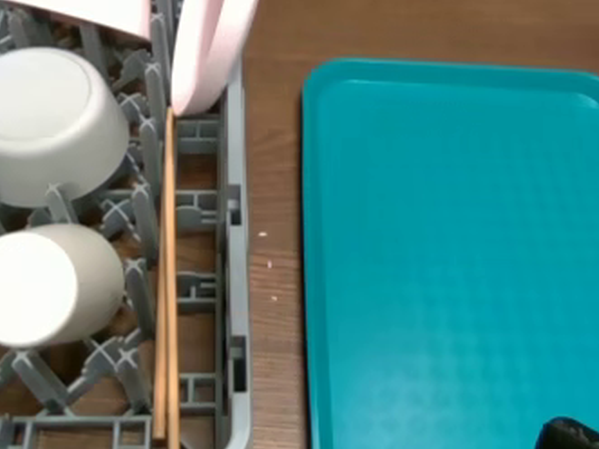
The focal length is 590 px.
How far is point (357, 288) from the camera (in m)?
0.431
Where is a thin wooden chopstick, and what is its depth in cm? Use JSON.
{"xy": [171, 133], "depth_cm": 42.8}
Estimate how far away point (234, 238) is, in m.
0.330
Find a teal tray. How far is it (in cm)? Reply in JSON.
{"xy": [513, 303], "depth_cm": 43.1}
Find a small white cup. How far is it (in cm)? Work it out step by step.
Pixel: (46, 270)
Opposite edges: (34, 229), (52, 344)
Span in pixels = sqrt((52 - 34)**2 + (344 - 229)**2) = 116 px
Physical span ~ 5.8 cm
Depth = focal length * physical span / span in pixels = 590 * 5.8 / 116 = 29.5 cm
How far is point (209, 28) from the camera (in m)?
0.450
